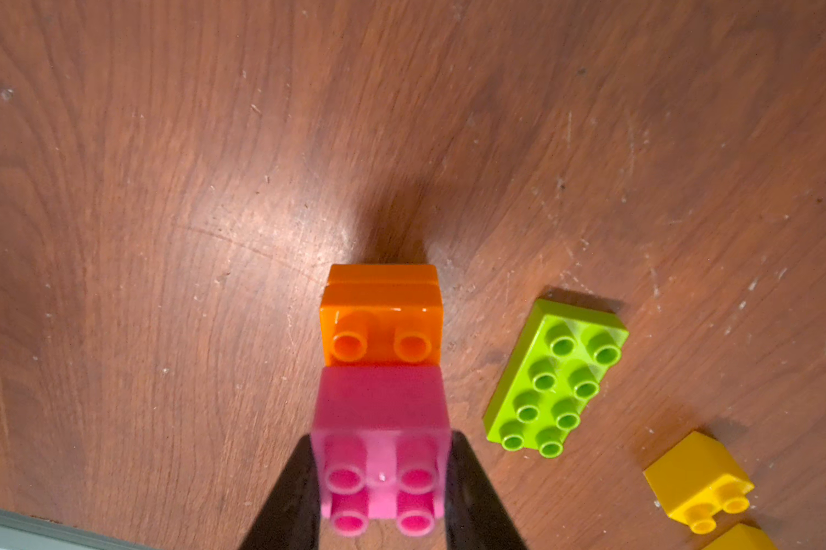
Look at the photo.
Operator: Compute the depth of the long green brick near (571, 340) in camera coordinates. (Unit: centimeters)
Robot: 12.7cm
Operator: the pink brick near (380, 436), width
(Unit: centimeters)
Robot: 3.0cm
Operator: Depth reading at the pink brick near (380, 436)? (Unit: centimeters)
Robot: 8.3cm
